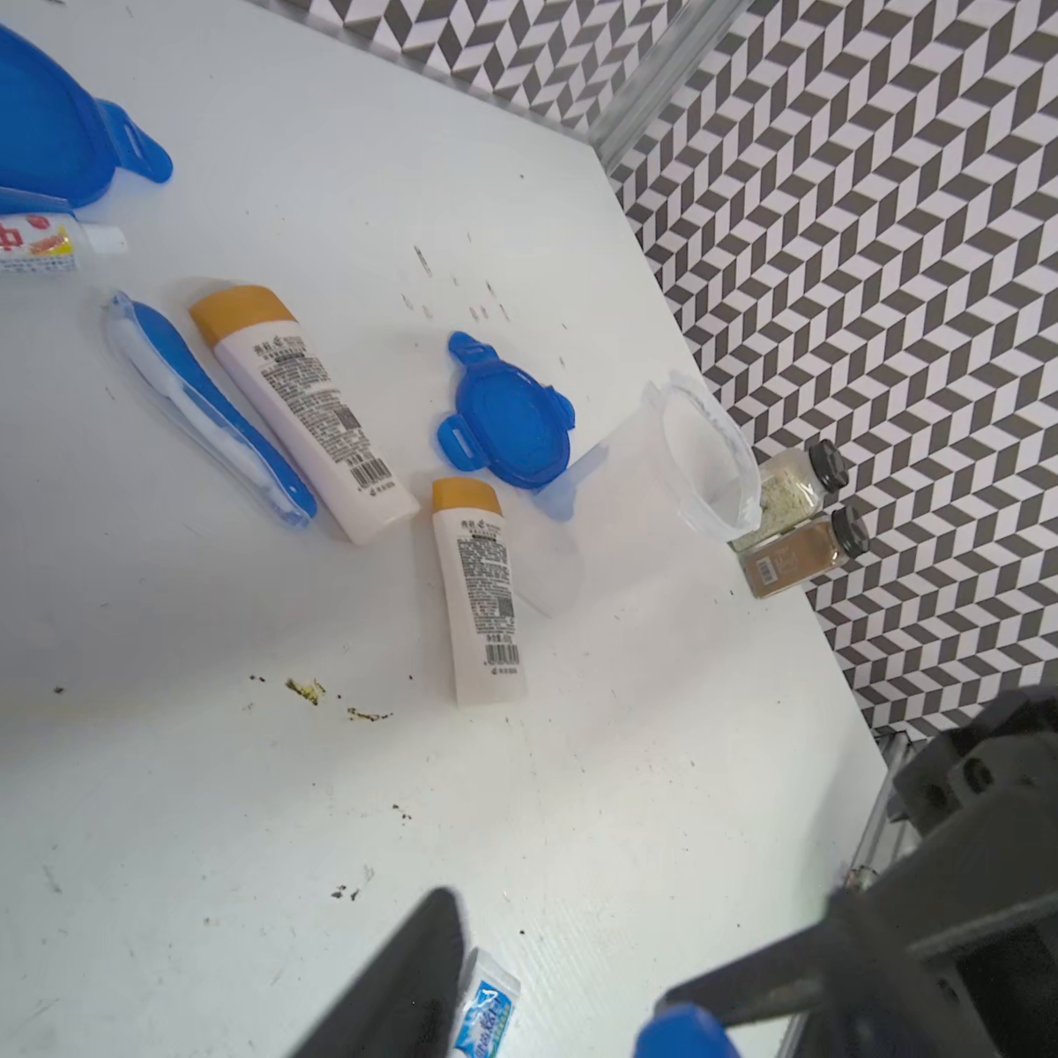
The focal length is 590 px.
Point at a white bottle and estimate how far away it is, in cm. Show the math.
Pixel: (254, 332)
Opposite edges: (273, 429), (337, 387)
Apparent size = √((337 − 273)² + (429 − 387)²) = 77 px
Physical size ≈ 3.5 cm
Distance from the camera = focal length × physical size / apparent size = 590 × 3.5 / 77 = 26.8 cm
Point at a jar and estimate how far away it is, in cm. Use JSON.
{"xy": [806, 475], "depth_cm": 49.5}
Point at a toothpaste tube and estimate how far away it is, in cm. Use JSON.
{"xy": [30, 248], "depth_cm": 23.3}
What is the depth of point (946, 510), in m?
0.597
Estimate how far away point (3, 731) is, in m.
0.190
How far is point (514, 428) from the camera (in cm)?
39.8
